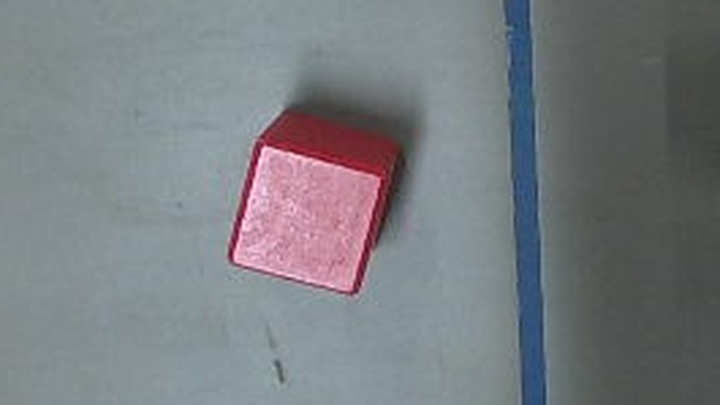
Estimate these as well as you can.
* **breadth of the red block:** 51 millimetres
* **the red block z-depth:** 451 millimetres
